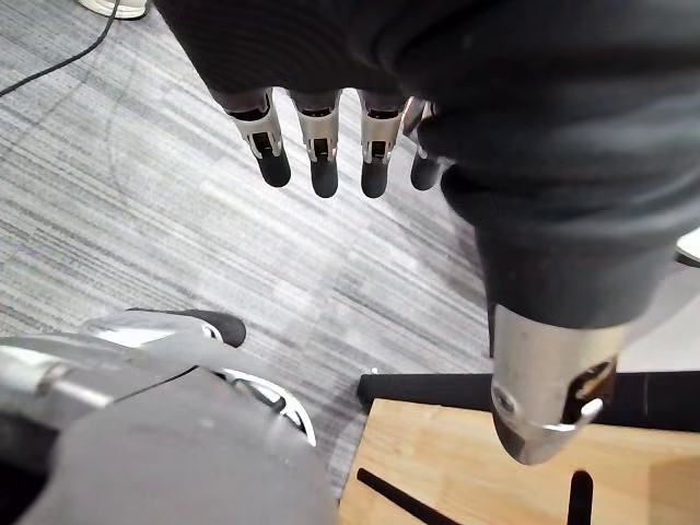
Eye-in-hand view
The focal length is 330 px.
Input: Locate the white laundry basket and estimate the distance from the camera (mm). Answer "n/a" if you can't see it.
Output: n/a
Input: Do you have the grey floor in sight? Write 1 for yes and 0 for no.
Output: 1
